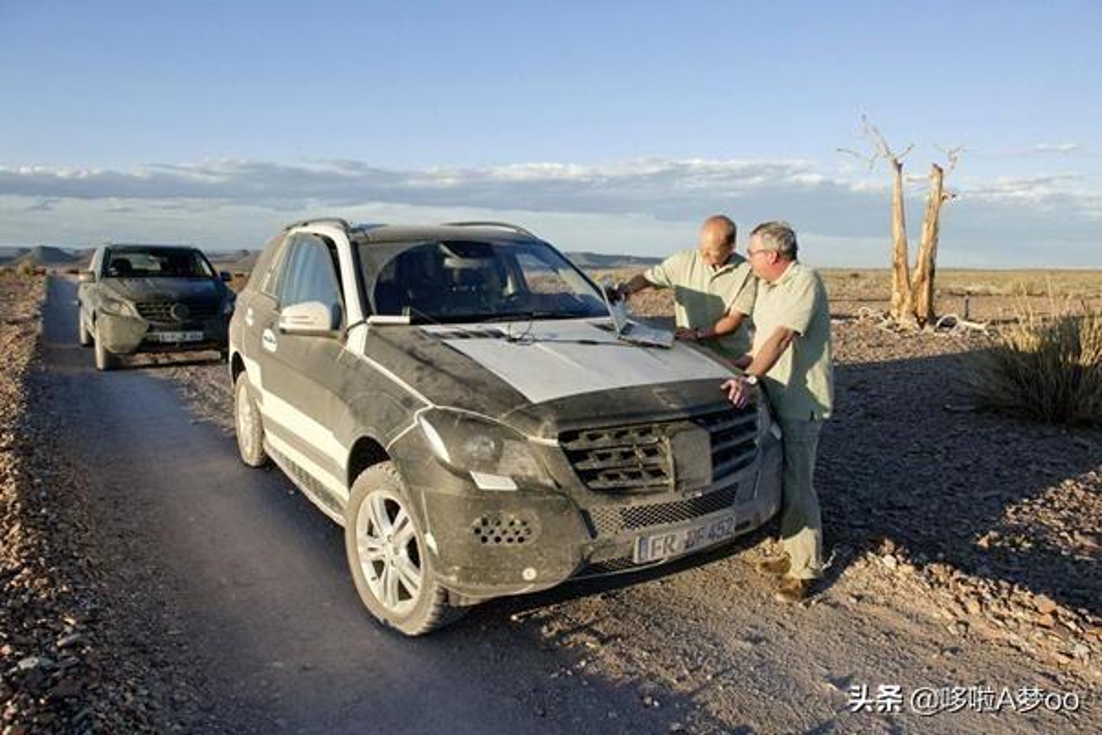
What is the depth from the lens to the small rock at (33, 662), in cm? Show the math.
Opposite edges: (16, 664), (53, 662)
Real size across the view ≈ 15.5 cm
Size in the image = √((53 − 16)² + (664 − 662)²) = 37 px
Focal length ≈ 890 px
Distance = focal length × real size ÷ size in the image = 890 × 15.5 ÷ 37 = 372.8 cm
